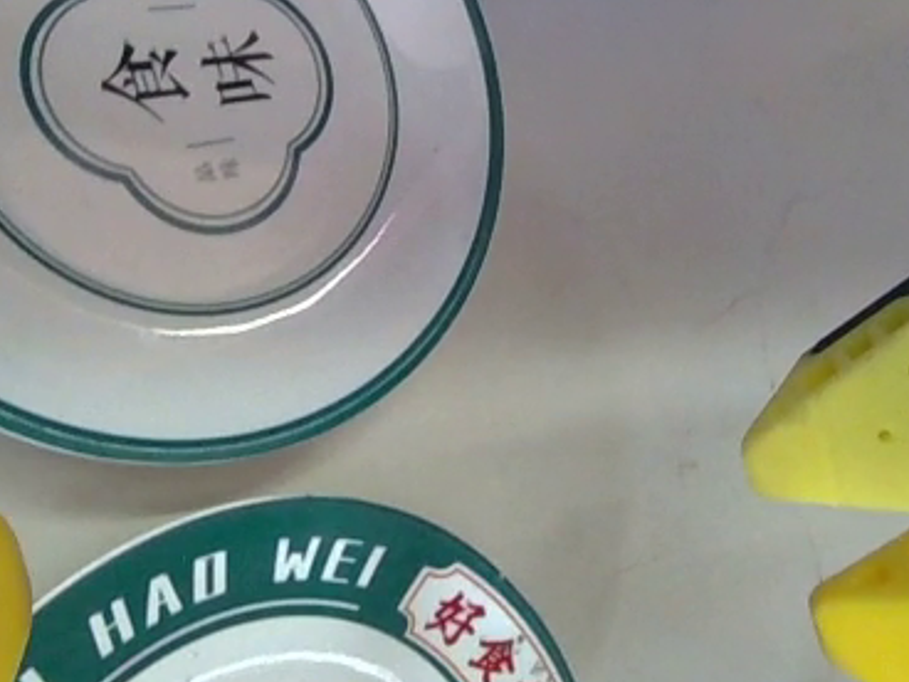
### Judging by the camera view, is the white plate near (109, 80) farther away than 38 cm from the gripper's fingertips, straight-line? Answer yes or no.
no

### Compared to the lettered plate near (297, 673), is the white plate near (109, 80) more to the left or to the right in this photo?
left

### Tell me whether the lettered plate near (297, 673) needs to go down or up in the image to reach the white plate near (109, 80).
up

